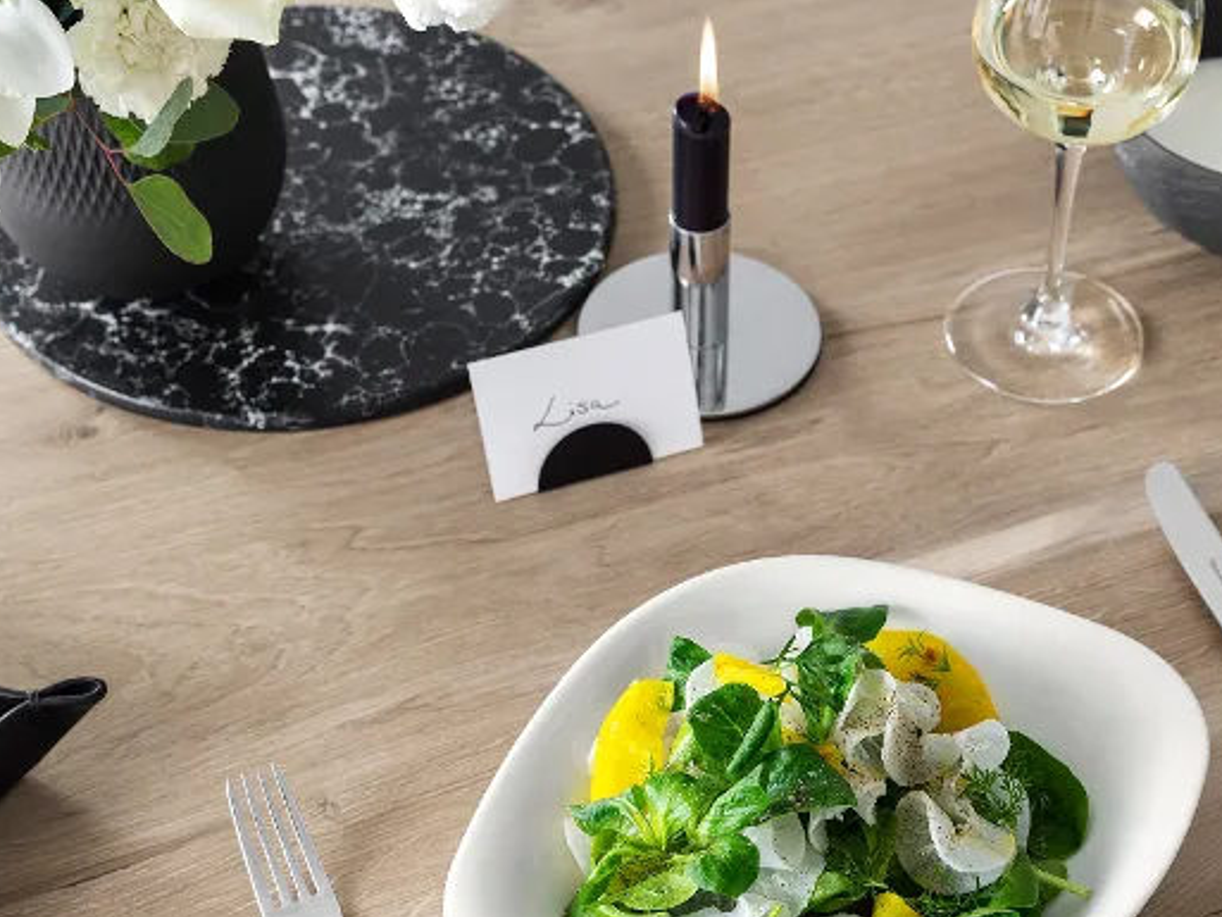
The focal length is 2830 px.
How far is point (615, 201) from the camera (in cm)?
123.1
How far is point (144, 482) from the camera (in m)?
1.120
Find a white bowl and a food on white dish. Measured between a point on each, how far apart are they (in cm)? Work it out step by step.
White bowl: at (753, 620), depth ≈ 100.8 cm
Food on white dish: at (820, 830), depth ≈ 93.3 cm
Gap in the image plane ≈ 7.4 cm
Depth gap = 100.8 - 93.3 = 7.5 cm
Straight-line distance = sqrt(gap in the image plane^2 + depth gap^2) = sqrt(7.4^2 + 7.5^2) = 10.5 cm
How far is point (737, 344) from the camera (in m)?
1.172
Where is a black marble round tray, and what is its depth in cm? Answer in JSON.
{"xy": [356, 241], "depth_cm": 121.0}
